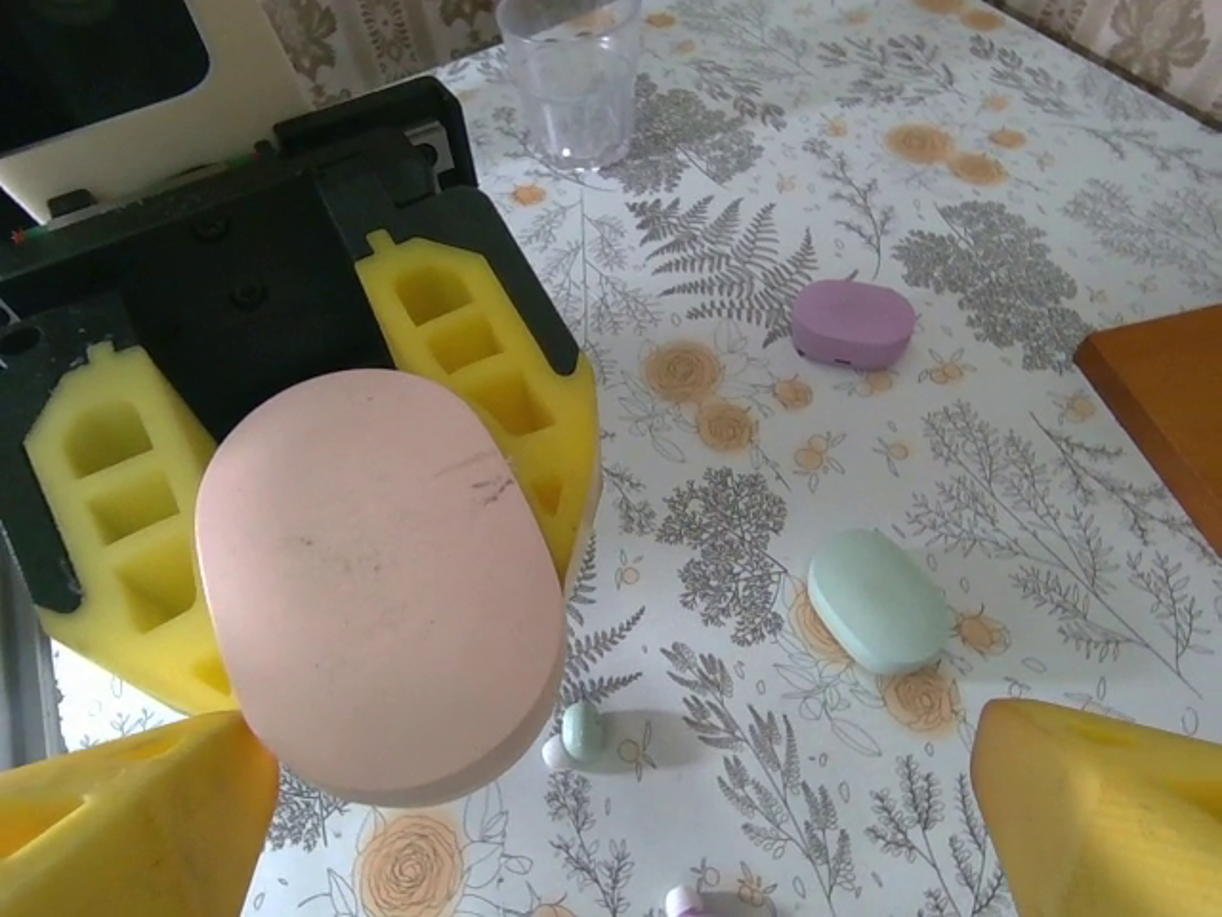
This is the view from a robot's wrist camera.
When the purple case at pixel (854, 321) and the mint case at pixel (875, 597) are compared by camera distance, the farther is the purple case.
Judging by eye, the earbuds at pixel (579, 732) are 28.0 centimetres from the camera.
Edge to edge, the purple case at pixel (854, 321) spans 5.7 centimetres.
The mint case at pixel (875, 597) has a width of 6.0 centimetres.
